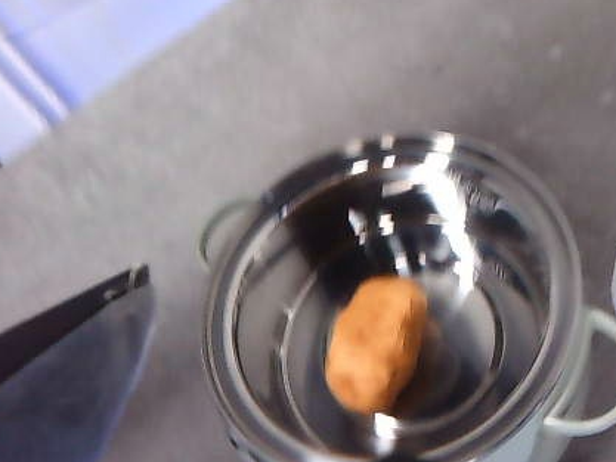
How far should the end effector advance along its axis to be level with the orange-brown potato (centimeters)? Leave out the unit.
24.0

What lateral offset do the fingertips have to make up to be aligned with the orange-brown potato (centimeters)?
left 0.6

